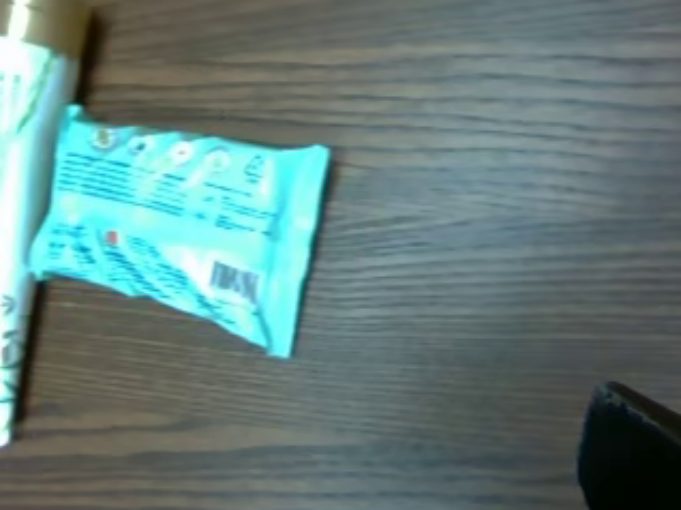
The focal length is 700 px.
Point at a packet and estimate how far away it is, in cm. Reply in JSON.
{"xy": [185, 211], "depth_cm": 29.6}
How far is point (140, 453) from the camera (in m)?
0.32
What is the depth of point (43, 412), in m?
0.33
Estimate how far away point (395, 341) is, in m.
0.28
